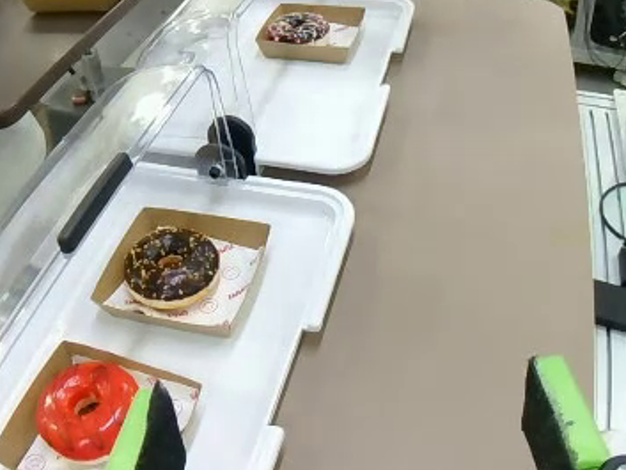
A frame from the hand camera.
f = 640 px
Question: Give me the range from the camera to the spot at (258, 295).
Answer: 60.7cm

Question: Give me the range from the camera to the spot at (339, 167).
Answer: 72.2cm

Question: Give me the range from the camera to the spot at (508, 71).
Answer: 94.2cm

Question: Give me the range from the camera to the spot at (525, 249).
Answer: 67.6cm

